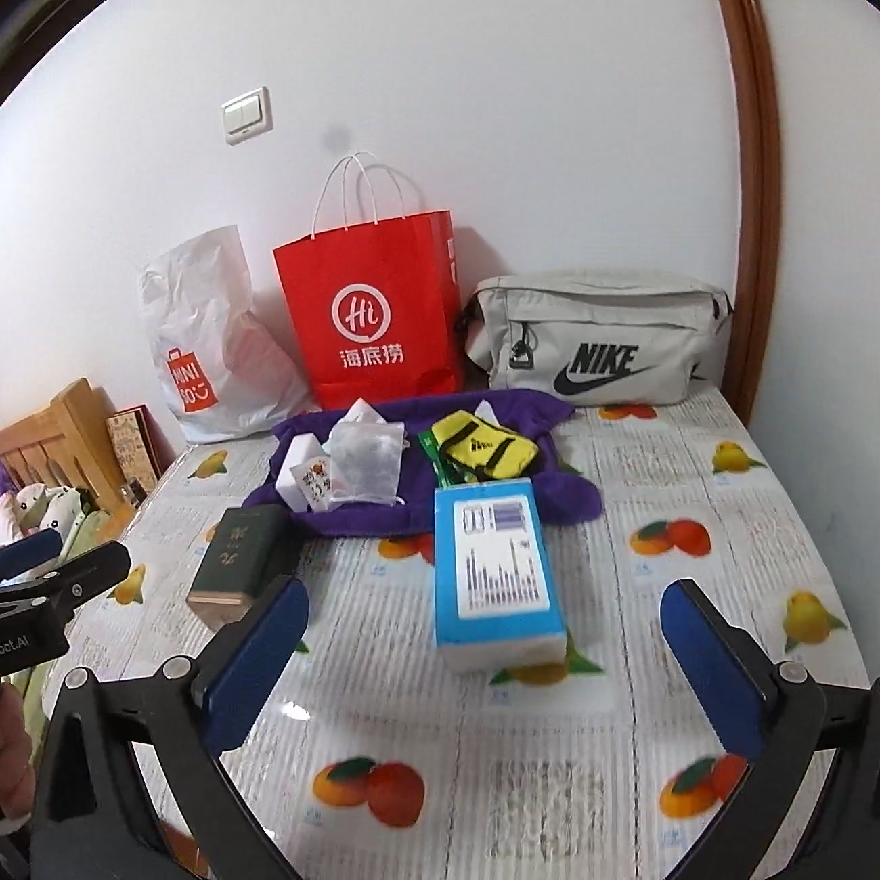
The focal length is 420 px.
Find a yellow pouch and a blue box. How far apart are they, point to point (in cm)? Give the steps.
Yellow pouch: at (485, 450), depth: about 42.8 cm
Blue box: at (497, 606), depth: about 27.8 cm
Offset across the image: about 11.2 cm
Depth offset = 42.8 - 27.8 = 15.0 cm
Distance = sqrt(offset across the image^2 + depth offset^2) = sqrt(11.2^2 + 15.0^2) = 18.7 cm
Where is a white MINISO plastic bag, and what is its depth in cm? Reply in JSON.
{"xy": [230, 383], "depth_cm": 50.5}
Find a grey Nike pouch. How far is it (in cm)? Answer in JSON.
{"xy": [583, 337], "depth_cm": 51.4}
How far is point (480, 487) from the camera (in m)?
0.37
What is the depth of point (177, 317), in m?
0.44
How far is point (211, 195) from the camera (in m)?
0.49
